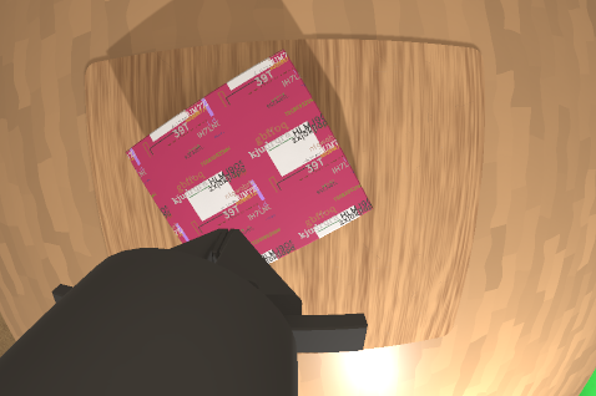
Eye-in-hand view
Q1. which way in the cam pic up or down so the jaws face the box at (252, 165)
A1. Up.

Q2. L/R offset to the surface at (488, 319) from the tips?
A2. 0.26 m to the right.

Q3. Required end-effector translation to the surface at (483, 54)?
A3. 0.20 m to the right, 0.11 m up, 0.12 m forward.

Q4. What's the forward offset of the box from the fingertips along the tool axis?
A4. 0.08 m.

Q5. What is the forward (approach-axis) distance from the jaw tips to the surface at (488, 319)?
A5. 0.12 m.

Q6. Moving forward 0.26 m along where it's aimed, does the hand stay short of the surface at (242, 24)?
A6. Nope.

